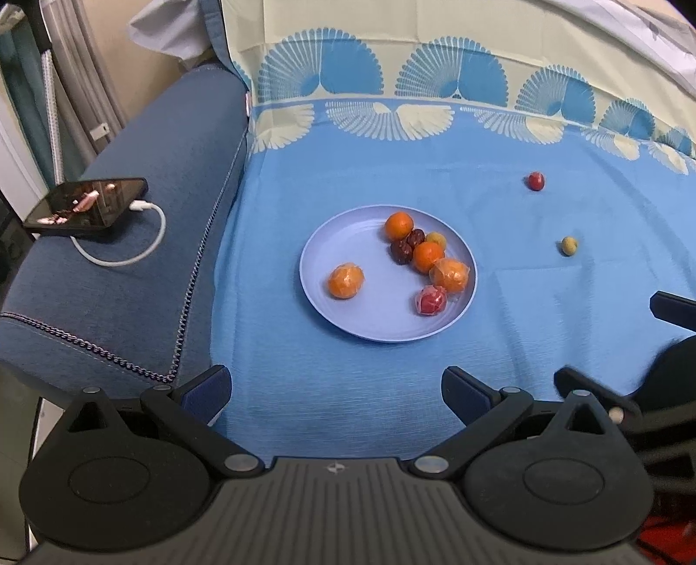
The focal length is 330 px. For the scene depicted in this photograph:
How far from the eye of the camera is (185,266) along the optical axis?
316mm

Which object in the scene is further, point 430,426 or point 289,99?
point 289,99

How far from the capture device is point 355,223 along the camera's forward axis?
406 millimetres

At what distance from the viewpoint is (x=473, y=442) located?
66mm

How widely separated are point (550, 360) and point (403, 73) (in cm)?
60.6

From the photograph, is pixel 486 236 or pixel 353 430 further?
pixel 486 236

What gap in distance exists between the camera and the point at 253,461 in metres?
0.061

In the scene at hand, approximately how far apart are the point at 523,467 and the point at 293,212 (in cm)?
43.2

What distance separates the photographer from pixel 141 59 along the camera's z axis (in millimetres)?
625

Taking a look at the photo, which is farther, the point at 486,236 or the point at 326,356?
the point at 486,236

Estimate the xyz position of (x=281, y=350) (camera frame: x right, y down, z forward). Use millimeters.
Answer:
(-58, 61, 318)

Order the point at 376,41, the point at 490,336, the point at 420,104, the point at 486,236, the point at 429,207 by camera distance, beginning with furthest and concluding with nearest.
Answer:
the point at 420,104, the point at 376,41, the point at 429,207, the point at 486,236, the point at 490,336

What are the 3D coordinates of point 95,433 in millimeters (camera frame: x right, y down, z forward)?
(-61, 36, 57)

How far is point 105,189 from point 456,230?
421 millimetres

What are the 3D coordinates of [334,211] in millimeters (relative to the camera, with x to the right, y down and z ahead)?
(-6, -110, 445)

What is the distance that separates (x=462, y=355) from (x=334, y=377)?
12.9cm

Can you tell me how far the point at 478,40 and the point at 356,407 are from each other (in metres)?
0.739

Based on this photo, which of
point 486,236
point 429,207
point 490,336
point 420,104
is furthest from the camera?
point 420,104

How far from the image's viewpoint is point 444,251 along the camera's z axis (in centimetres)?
37.3

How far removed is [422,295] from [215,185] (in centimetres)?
31.3

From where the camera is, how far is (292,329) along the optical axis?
1.088 ft

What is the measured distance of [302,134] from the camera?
1.935 ft

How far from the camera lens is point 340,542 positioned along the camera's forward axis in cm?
4.0
